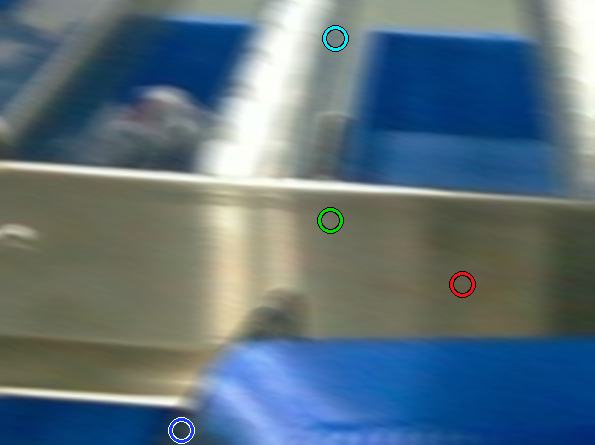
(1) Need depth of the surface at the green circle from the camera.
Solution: about 282 mm
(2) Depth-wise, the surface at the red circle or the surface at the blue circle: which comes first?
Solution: the surface at the blue circle
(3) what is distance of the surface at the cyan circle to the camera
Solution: about 498 mm
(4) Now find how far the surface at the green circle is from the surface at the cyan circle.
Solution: about 237 mm
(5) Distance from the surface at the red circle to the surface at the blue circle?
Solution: about 212 mm
